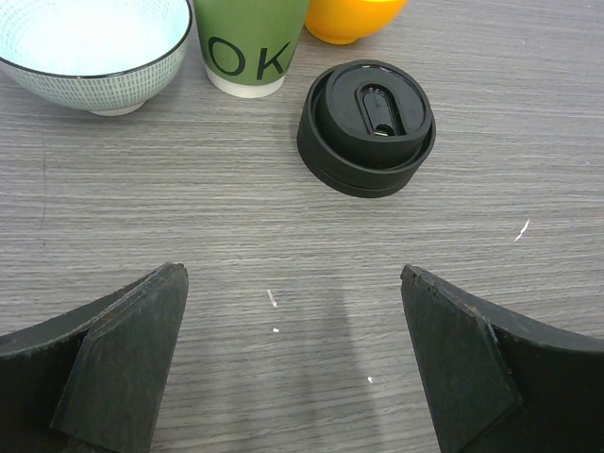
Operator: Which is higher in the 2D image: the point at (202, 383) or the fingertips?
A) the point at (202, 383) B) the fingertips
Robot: B
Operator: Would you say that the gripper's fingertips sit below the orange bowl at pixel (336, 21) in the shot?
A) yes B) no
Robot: A
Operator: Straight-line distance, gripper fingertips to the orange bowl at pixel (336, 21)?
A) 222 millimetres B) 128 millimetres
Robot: A
